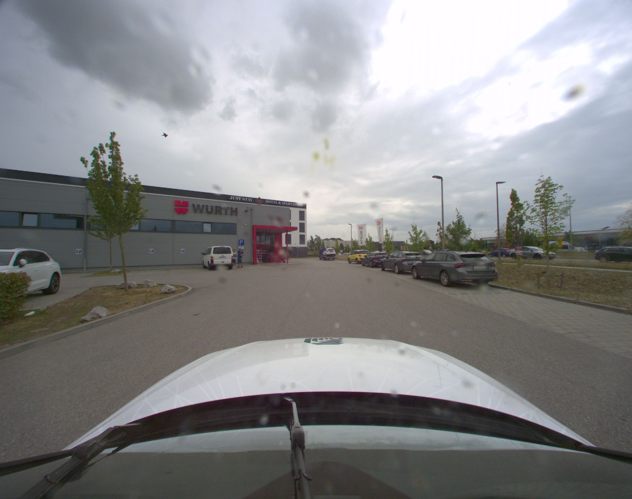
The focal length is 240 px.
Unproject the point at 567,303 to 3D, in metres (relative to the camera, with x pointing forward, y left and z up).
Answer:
(6.42, -6.72, -1.49)

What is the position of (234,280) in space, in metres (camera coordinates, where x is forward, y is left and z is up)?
(12.65, 4.61, -1.72)

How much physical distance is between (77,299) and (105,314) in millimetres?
3899

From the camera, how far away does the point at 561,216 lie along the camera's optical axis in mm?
11916

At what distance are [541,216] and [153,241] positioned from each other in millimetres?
28356

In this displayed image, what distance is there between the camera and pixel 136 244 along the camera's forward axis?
20.9 m

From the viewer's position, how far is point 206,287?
10167 millimetres

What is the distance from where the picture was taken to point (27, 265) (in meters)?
7.40

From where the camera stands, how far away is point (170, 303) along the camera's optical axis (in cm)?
713

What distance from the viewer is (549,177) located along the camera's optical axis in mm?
11922

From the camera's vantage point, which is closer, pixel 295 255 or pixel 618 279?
pixel 618 279

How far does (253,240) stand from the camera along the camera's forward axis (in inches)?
1040

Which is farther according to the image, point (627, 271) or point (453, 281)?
point (627, 271)

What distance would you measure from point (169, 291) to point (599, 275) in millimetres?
20386

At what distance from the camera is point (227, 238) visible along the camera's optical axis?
25.1 meters

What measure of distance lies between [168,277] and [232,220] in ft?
38.5

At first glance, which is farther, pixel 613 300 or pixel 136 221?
pixel 136 221

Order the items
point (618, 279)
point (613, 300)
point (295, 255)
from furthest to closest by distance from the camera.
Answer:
1. point (295, 255)
2. point (618, 279)
3. point (613, 300)

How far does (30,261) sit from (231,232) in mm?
18117

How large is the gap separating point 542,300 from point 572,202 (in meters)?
9.01

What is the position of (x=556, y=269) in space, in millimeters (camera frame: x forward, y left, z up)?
(15045, -15042, -1320)

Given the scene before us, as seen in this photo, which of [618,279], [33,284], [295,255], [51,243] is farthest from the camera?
[295,255]

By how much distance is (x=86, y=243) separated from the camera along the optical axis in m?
19.2
